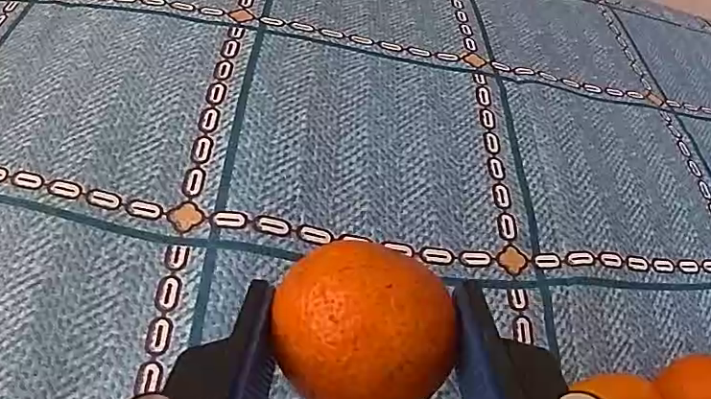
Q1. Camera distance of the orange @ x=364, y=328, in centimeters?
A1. It's about 10.2 centimeters away.

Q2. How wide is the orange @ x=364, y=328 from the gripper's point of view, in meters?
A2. roughly 0.037 meters

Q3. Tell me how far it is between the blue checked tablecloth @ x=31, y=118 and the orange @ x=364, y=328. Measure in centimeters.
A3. approx 19.2 centimeters

